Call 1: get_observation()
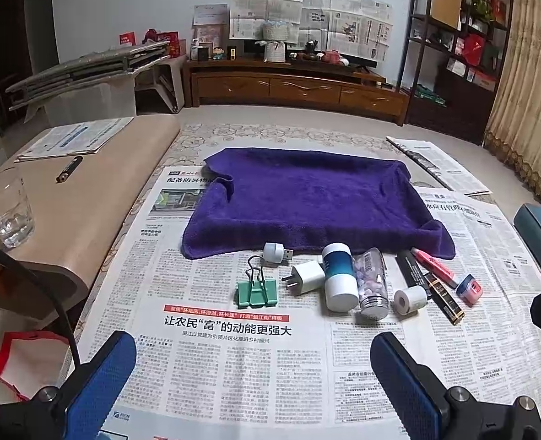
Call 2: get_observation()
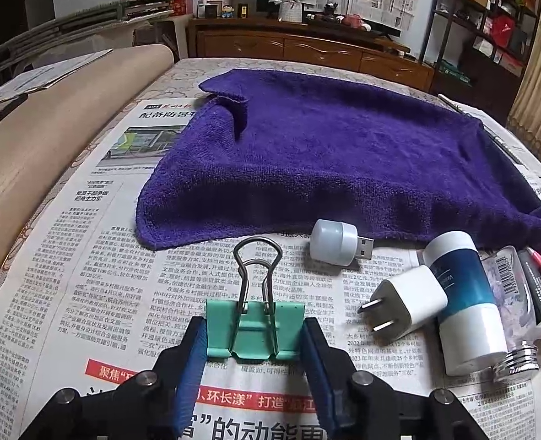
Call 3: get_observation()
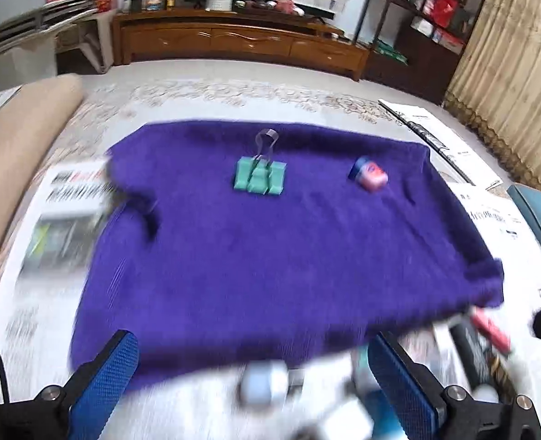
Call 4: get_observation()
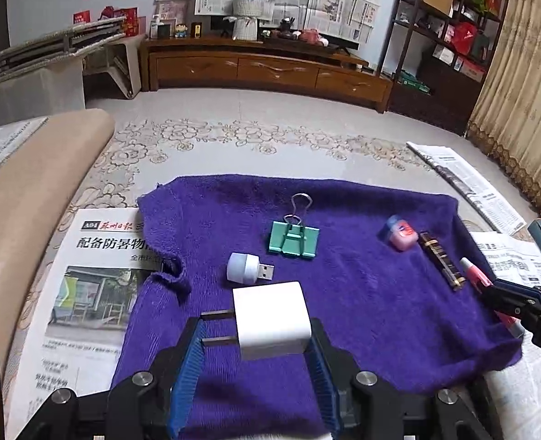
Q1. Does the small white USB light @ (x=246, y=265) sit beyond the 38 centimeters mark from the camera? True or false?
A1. False.

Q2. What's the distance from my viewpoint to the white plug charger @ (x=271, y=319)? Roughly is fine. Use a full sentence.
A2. In this image, the depth of the white plug charger @ (x=271, y=319) is roughly 10 centimeters.

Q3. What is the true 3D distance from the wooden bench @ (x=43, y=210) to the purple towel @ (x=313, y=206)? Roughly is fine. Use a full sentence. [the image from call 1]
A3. As the crow flies, the wooden bench @ (x=43, y=210) to the purple towel @ (x=313, y=206) is 42 centimeters.

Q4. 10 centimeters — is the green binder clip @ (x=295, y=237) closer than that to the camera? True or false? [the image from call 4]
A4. False.

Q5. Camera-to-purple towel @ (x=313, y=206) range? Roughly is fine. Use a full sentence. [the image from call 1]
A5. The camera's distance to the purple towel @ (x=313, y=206) comes out to 43 centimeters.

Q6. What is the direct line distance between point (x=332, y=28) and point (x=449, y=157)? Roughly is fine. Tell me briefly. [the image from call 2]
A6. The distance of point (x=332, y=28) from point (x=449, y=157) is about 188 centimeters.

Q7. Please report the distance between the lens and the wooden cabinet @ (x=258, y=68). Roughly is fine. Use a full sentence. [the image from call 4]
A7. Measured from the camera, the wooden cabinet @ (x=258, y=68) is 176 centimeters away.

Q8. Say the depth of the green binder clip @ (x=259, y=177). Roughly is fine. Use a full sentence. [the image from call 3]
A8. The camera depth at the green binder clip @ (x=259, y=177) is 25 centimeters.

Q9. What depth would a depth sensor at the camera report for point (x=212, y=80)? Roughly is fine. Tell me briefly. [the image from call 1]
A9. The camera is separated from point (x=212, y=80) by 199 centimeters.

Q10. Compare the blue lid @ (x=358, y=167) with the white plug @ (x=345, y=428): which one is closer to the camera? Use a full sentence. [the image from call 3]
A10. Between the blue lid @ (x=358, y=167) and the white plug @ (x=345, y=428), the one more in the foreground is the white plug.

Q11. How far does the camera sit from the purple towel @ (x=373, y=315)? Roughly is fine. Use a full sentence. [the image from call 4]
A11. The estimated depth of the purple towel @ (x=373, y=315) from the camera is 21 centimeters.

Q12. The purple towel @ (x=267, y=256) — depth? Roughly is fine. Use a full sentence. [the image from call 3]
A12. The z-distance from the camera to the purple towel @ (x=267, y=256) is 21 centimeters.

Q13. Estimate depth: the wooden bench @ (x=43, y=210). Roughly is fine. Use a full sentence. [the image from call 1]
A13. The camera is separated from the wooden bench @ (x=43, y=210) by 32 centimeters.

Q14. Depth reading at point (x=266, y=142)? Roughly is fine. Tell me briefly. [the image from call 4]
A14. The camera's distance to point (x=266, y=142) comes out to 41 centimeters.

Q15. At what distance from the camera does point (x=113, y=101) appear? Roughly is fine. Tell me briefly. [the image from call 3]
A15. The depth of point (x=113, y=101) is 34 centimeters.

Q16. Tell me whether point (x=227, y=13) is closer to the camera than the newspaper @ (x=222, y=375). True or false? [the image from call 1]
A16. False.

